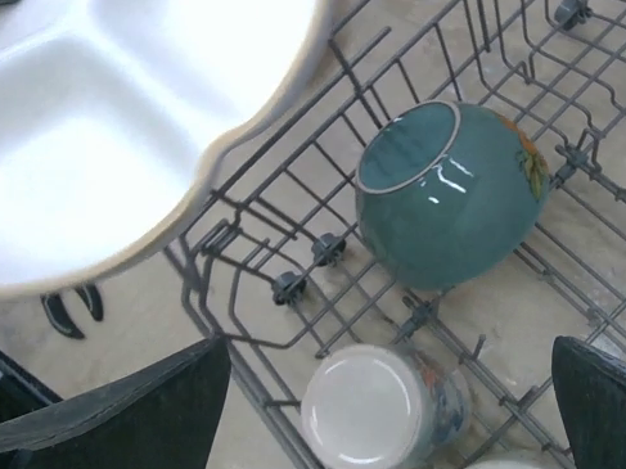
the teal bowl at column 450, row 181 left-right offset from the gripper axis (cm; use signs: + is left): -4.2
the white divided plate at column 61, row 107 lateral side relative to the gripper: left
